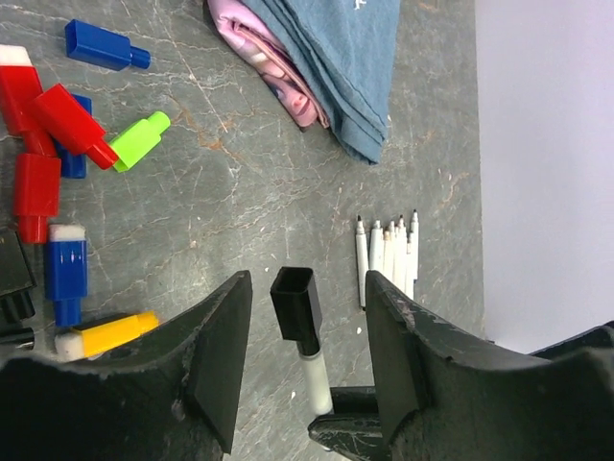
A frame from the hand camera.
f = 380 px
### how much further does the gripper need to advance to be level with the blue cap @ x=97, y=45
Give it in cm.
About 8.1 cm.

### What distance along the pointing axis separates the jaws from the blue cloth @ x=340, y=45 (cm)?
About 18.1 cm along the axis.

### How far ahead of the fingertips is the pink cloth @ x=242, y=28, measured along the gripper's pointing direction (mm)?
About 152 mm.

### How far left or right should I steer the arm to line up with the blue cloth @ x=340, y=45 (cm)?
Should be 2.2 cm right.

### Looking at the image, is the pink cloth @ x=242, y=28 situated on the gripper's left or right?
Left.

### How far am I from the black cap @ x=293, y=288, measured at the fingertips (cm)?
Estimated at 3.1 cm.

